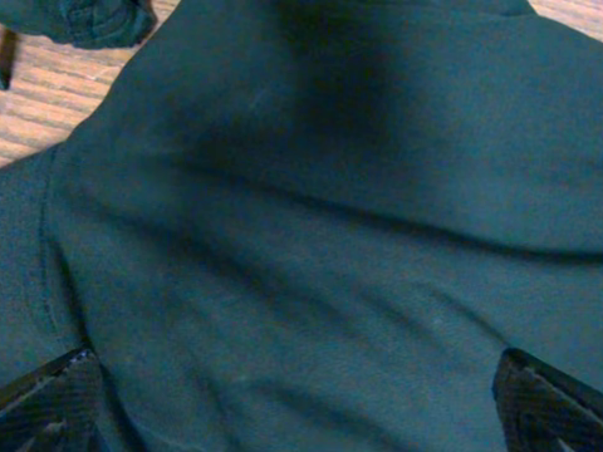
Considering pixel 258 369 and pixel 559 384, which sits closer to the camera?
pixel 559 384

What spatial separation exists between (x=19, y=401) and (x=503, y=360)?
0.322ft

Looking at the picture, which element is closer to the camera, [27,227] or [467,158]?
[27,227]

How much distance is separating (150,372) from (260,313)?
0.06 metres

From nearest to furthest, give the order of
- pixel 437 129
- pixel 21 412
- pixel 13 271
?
1. pixel 21 412
2. pixel 13 271
3. pixel 437 129

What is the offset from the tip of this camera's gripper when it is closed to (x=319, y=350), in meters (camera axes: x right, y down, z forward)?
(0.013, 0.031, 0.117)

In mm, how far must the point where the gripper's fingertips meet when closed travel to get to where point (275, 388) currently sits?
123

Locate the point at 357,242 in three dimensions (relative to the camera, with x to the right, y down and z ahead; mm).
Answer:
(30, 9, 218)

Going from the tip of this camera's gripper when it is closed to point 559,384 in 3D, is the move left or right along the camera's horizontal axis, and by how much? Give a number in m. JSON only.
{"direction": "right", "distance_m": 0.050}

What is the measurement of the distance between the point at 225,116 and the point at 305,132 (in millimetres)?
43

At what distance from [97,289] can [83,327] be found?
0.064 feet

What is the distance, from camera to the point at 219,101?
21.4 centimetres

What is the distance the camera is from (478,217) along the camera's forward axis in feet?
0.75

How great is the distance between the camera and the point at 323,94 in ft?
0.73

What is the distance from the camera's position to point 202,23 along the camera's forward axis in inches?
8.56

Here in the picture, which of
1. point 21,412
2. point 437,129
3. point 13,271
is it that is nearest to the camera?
point 21,412

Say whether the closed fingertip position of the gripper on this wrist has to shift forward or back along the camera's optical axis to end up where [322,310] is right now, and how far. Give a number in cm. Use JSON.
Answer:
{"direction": "forward", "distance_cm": 11.8}

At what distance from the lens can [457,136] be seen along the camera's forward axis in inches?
9.12

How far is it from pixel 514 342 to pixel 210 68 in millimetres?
222

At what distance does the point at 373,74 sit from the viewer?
0.23 meters

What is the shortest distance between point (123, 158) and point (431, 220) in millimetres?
166

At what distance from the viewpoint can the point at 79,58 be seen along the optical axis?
210 millimetres

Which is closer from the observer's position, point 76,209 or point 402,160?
point 76,209

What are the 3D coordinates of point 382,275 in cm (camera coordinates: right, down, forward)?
(4.3, 2.7, 21.9)

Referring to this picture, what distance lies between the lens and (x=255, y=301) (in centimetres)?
20.9

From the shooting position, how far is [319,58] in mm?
223

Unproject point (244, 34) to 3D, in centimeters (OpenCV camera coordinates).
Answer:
(-3.1, -10.4, 21.9)
